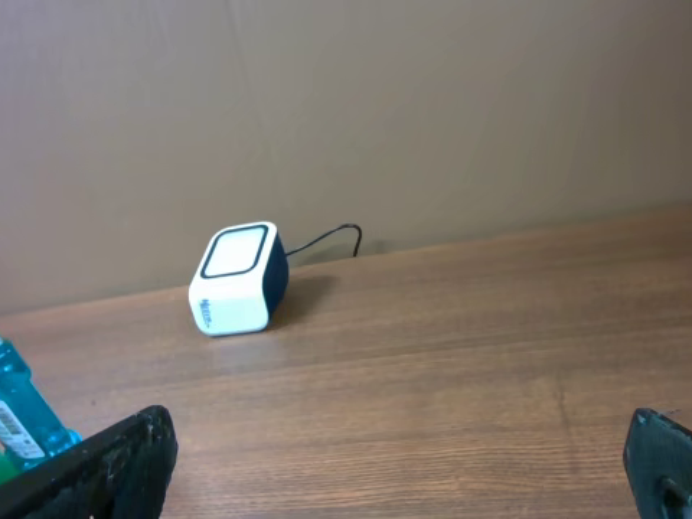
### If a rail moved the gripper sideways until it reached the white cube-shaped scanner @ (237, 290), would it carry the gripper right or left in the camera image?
Left

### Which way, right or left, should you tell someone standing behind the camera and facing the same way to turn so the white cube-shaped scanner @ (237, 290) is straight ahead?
Left

